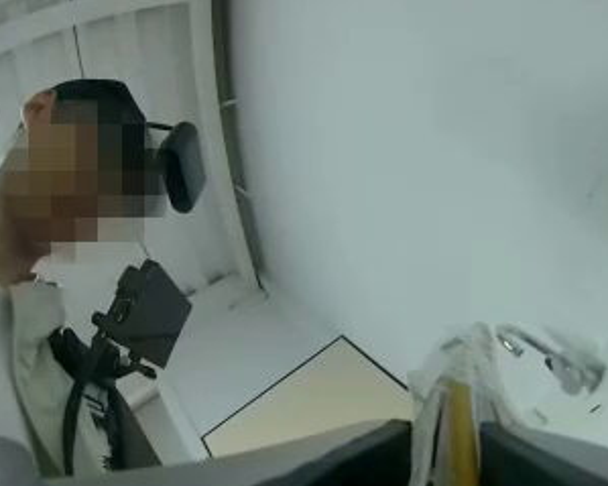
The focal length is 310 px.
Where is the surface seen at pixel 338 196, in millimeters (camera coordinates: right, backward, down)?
(113, -1082, -162)

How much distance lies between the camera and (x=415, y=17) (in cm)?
54.9

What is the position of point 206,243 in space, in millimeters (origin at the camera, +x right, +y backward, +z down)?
(-635, -2144, -4)

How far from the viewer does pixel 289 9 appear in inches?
36.62

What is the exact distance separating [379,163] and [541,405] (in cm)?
83.4

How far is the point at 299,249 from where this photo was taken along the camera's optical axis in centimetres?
158.6

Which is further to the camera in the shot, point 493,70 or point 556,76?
point 493,70

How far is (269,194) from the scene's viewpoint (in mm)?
1651

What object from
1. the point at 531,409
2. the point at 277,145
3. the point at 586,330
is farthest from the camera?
the point at 277,145

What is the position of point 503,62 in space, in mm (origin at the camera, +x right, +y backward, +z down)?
(316, -424, -337)

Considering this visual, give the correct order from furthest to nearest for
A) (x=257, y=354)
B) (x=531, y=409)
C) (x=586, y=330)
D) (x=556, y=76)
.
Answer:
(x=257, y=354)
(x=531, y=409)
(x=586, y=330)
(x=556, y=76)

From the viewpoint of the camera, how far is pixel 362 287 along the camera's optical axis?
1.20 m

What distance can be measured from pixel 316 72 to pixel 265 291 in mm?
1715

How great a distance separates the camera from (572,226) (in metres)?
0.41

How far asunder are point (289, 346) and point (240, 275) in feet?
2.15

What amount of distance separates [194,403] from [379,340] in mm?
1288

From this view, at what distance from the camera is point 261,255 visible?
7.443 ft

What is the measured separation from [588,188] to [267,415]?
5.043 ft

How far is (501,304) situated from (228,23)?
1.62 metres

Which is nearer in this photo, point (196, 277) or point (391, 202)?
point (391, 202)

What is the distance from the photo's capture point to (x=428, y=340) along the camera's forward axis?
3.157ft

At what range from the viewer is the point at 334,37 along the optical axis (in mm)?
797

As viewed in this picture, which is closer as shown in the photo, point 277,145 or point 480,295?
point 480,295
